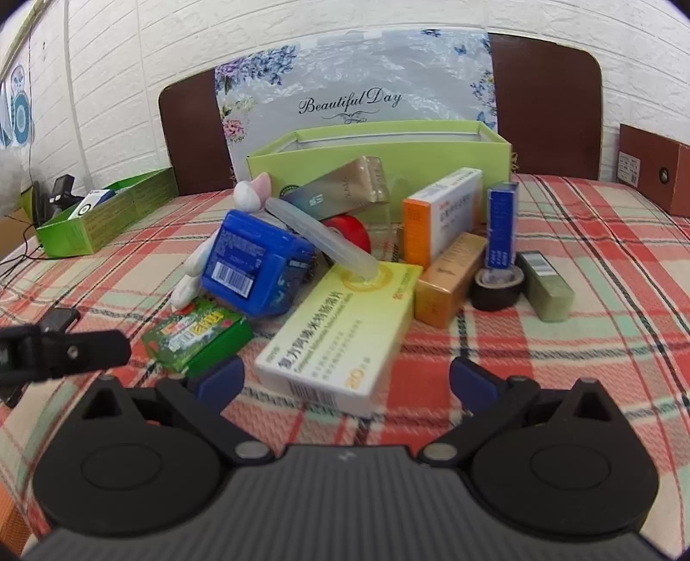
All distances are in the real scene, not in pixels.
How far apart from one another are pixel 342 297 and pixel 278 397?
7.5cm

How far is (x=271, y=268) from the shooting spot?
19.3 centimetres

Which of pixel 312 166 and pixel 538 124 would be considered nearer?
pixel 312 166

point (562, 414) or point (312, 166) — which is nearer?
point (562, 414)

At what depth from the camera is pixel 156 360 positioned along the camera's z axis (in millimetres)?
189

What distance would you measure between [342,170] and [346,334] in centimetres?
14.0

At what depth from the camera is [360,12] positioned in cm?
39.5

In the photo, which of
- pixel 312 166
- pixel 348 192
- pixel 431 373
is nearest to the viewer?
pixel 431 373

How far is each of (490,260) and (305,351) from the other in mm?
140

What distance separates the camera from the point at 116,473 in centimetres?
3.9

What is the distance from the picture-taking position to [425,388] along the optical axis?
0.16 meters

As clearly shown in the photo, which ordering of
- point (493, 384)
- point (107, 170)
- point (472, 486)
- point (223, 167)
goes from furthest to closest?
point (107, 170) → point (223, 167) → point (493, 384) → point (472, 486)

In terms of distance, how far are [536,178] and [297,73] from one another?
1.390ft

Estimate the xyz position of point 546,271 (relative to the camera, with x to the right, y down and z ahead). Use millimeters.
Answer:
(144, -6, 197)

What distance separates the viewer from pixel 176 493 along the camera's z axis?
1.57 inches

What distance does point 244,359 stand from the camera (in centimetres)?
19.5

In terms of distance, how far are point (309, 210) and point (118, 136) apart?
0.70 metres

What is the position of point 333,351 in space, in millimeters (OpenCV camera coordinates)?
(-6, 38, 165)

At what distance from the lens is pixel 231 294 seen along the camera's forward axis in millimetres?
196

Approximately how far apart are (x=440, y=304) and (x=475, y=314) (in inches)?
1.34

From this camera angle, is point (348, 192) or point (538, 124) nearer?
point (348, 192)

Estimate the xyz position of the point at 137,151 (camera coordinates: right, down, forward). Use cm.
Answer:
(-50.7, -31.2, 61.6)

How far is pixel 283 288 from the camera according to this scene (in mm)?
206
